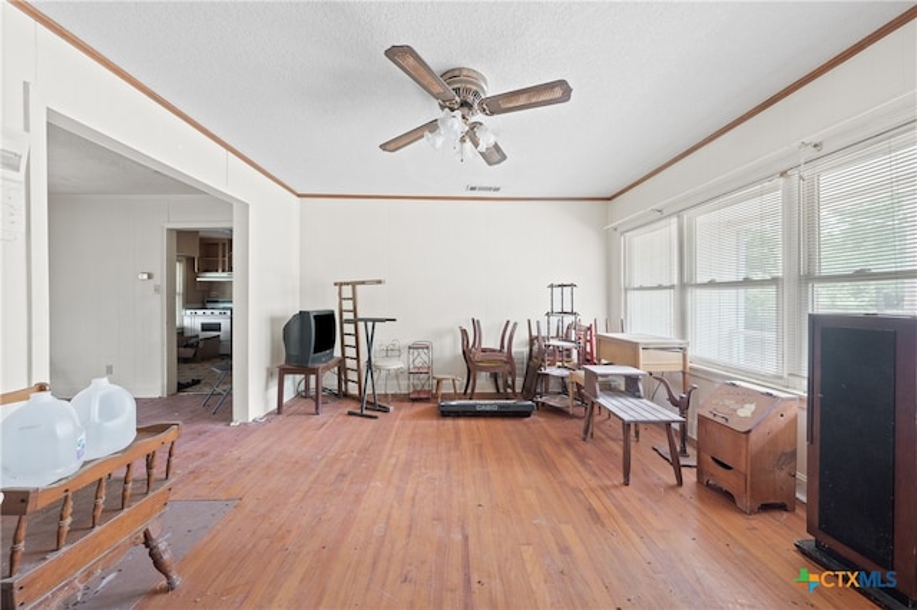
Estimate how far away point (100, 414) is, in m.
1.277
